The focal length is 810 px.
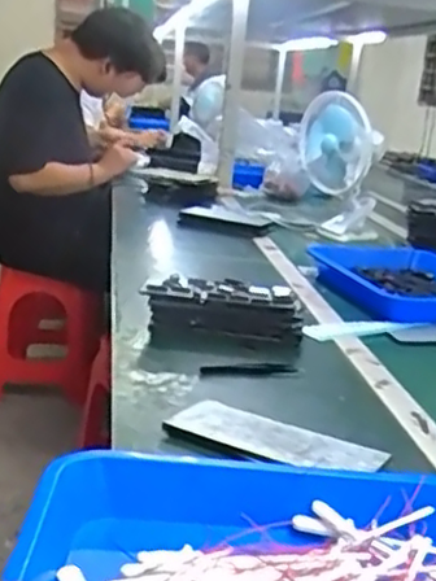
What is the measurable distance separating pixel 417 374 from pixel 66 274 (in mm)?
1512

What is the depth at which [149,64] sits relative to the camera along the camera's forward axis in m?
2.284

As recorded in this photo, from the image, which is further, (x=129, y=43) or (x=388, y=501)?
(x=129, y=43)

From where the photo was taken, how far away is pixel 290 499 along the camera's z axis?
61.4cm

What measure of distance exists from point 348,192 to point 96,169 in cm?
83.7

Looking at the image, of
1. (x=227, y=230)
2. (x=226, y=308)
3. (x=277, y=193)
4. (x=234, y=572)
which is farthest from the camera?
(x=277, y=193)

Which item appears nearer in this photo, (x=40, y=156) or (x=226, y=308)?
(x=226, y=308)

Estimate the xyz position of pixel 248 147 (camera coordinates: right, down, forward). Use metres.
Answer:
(0.093, -0.435, 2.470)

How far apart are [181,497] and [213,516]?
0.029 m

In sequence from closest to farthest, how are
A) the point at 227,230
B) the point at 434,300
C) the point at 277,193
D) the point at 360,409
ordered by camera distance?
the point at 360,409
the point at 434,300
the point at 227,230
the point at 277,193

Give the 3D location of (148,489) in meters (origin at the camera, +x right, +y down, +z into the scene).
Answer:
(-0.053, 0.153, 0.615)

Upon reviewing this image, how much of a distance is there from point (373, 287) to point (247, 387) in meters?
0.432

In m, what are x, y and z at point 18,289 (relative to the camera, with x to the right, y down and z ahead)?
(-0.589, -0.002, 2.391)

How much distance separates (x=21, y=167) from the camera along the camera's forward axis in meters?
2.239

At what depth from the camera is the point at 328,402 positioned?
0.870 metres

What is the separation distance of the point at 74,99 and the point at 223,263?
1037 mm

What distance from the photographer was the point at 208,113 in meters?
2.786

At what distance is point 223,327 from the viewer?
103.9 cm

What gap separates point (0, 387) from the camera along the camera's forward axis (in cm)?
247.7

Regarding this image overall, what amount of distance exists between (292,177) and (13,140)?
0.773 m

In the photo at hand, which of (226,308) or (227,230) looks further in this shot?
(227,230)

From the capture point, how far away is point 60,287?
2.350 m

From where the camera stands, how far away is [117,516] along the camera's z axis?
60.0 centimetres
